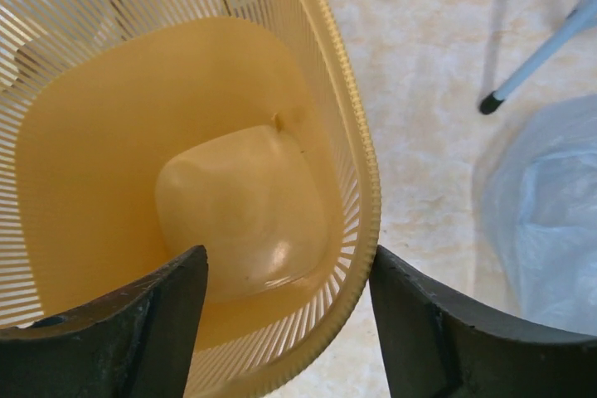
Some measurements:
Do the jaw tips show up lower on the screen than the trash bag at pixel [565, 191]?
yes
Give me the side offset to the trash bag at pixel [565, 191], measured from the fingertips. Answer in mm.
254 mm right
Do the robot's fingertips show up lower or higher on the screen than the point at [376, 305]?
higher
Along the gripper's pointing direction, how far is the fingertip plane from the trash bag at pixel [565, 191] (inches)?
5.4 in
